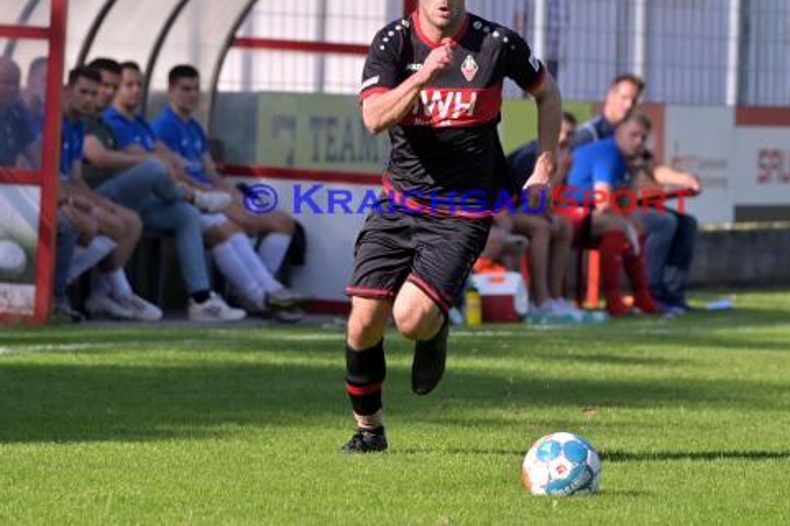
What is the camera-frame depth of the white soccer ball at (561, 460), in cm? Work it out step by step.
Opposite edges: (522, 464), (600, 464)
Actual size parallel to the image plane ≈ 27.8 cm
Size in pixels = 600 − 522 = 78 px
Focal length ≈ 4700 px
Distance = focal length × actual size / size in pixels = 4700 × 27.8 / 78 = 1675.1 cm
